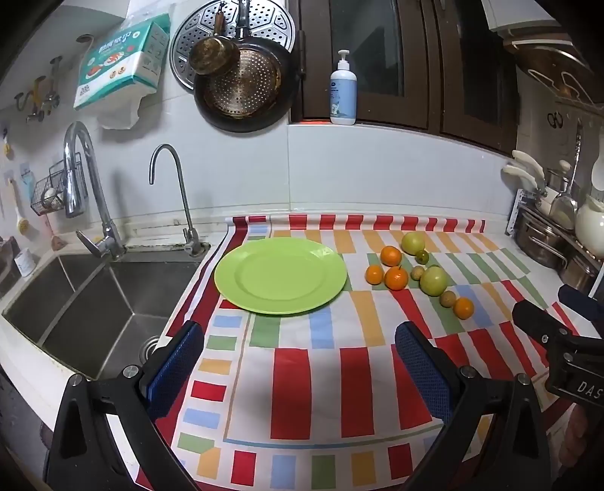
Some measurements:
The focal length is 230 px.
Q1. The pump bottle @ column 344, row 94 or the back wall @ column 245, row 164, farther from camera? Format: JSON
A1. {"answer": "back wall"}

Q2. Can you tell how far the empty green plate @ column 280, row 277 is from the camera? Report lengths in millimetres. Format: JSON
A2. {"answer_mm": 393}

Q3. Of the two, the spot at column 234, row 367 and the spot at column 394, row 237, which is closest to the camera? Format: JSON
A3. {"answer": "spot at column 234, row 367"}

